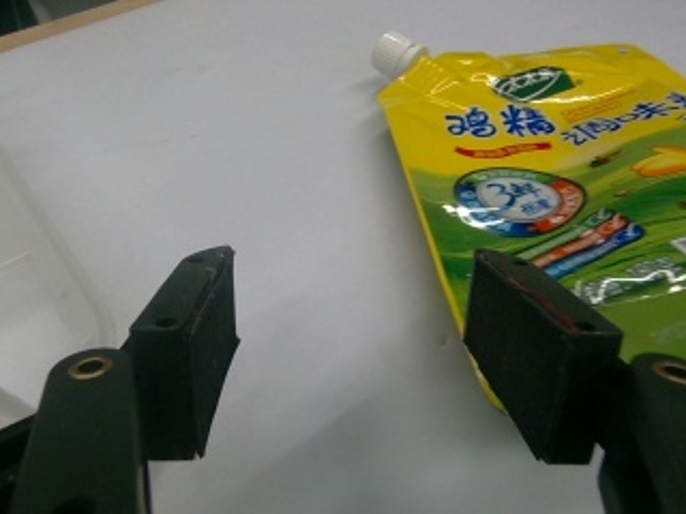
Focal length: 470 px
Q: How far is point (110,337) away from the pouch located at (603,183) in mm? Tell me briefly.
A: About 169 millimetres apart.
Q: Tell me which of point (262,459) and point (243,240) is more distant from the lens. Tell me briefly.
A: Farther: point (243,240)
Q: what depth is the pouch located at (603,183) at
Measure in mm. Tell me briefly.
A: It's about 157 millimetres away.
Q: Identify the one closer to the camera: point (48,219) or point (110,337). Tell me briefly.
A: Point (110,337) is closer.
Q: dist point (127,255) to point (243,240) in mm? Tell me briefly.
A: ~44 millimetres
